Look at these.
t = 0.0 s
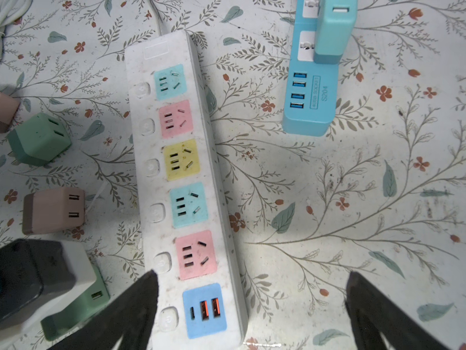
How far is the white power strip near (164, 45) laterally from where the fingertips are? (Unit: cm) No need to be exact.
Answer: 10 cm left
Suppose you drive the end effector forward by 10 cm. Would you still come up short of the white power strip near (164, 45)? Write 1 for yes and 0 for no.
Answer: 1
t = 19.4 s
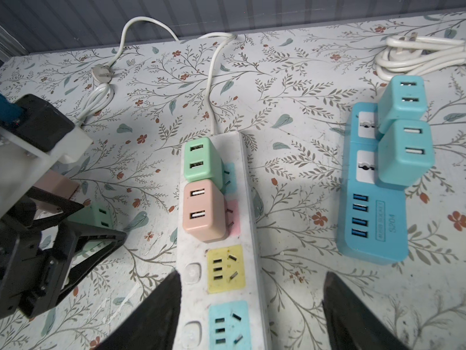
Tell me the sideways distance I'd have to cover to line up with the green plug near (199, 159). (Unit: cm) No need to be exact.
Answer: 5 cm left
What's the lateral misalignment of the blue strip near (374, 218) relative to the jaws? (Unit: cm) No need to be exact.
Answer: 11 cm right
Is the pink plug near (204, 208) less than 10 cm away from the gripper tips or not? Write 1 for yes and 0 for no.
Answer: 1
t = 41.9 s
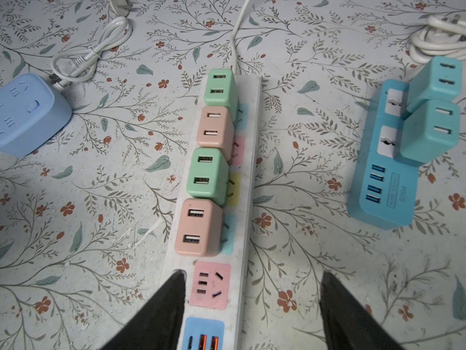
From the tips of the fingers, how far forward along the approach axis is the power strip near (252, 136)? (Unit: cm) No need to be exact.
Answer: 15 cm
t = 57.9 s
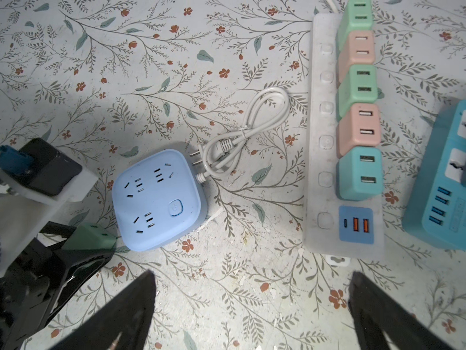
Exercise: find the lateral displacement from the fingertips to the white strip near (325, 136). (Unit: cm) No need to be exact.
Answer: 9 cm right
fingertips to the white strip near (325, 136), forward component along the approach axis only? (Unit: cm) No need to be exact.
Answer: 16 cm
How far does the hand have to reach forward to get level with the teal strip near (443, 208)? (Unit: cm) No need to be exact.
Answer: 10 cm
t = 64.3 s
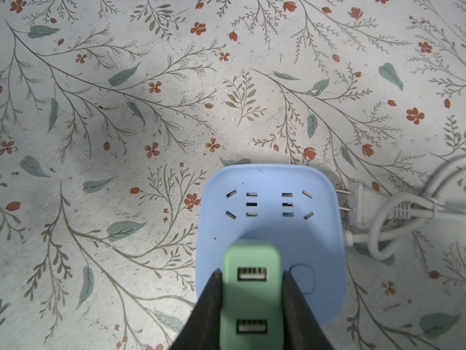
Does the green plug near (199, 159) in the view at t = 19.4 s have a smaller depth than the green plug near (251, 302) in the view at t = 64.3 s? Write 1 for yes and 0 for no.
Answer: 0
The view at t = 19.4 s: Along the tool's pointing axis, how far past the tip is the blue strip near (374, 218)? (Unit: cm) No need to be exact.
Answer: 7 cm
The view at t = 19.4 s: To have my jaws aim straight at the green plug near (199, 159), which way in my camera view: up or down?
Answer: up
